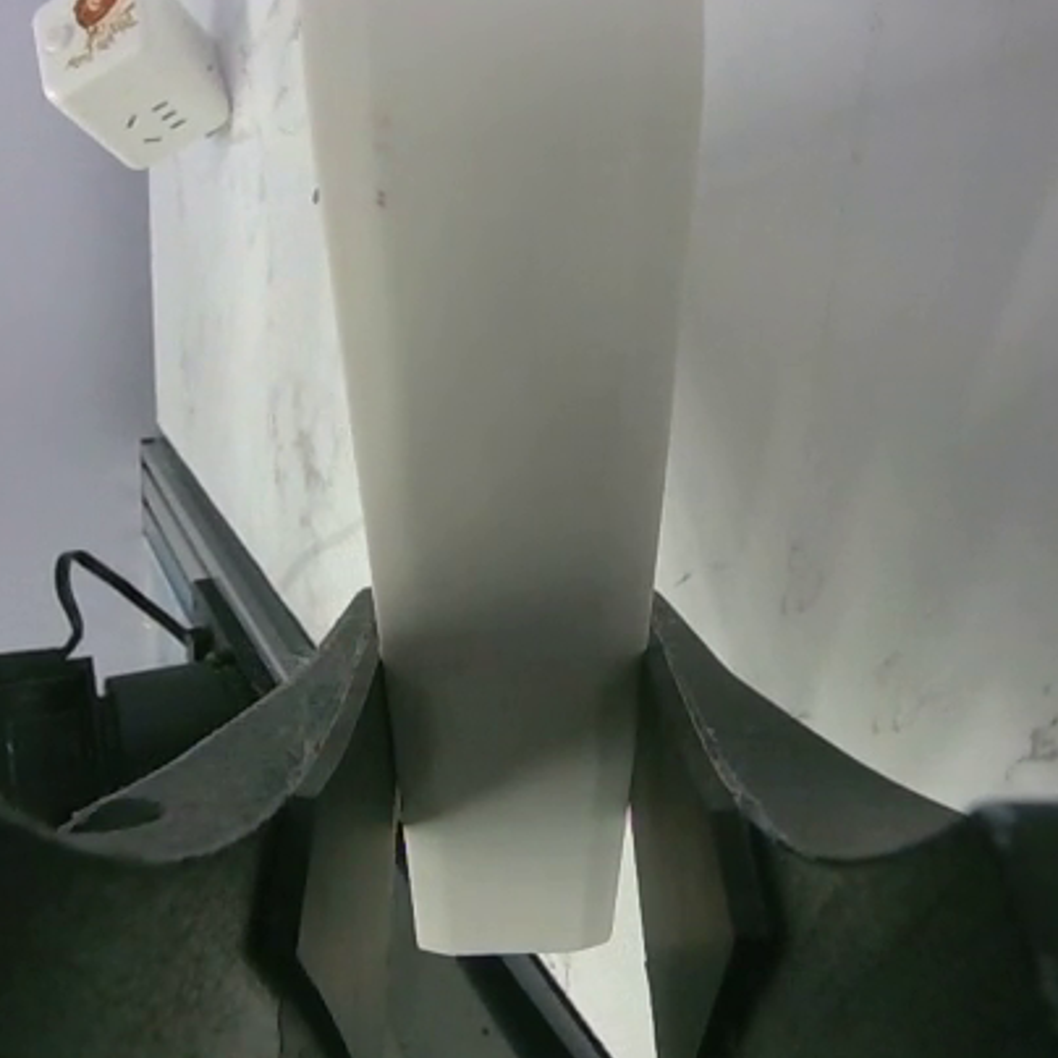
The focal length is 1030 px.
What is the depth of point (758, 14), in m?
0.169
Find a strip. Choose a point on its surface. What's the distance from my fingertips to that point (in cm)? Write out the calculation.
Where the fingertips would meet: pixel (521, 612), depth ~ 14.9 cm
Strip: pixel (504, 229), depth ~ 8.4 cm
Forward = object depth - fingertip depth = 8.4 - 14.9 = -6.5 cm
Right of the fingertips ~ -0.1 cm
Down from the fingertips ~ -4.0 cm
Distance = sqrt(forward**2 + right**2 + down**2) = sqrt((-6.5)**2 + (-0.1)**2 + (-4.0)**2) = 7.6 cm
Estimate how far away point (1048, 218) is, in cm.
12.8
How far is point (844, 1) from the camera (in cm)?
15.3
